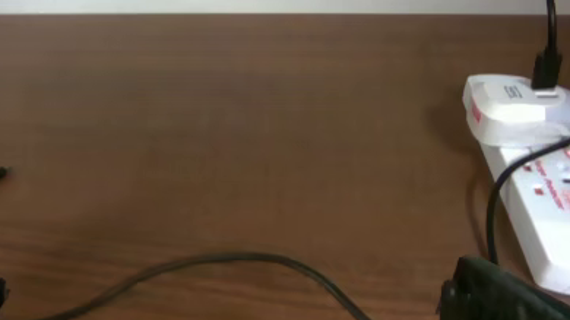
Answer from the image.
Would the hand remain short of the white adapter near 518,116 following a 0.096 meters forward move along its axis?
Yes.
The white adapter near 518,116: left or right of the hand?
The side of the gripper that the white adapter near 518,116 is on is the right.
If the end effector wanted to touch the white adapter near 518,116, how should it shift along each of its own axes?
The TCP reaches the white adapter near 518,116 after a tool-frame translation of 0.202 meters right, 0.075 meters down and 0.225 meters forward.
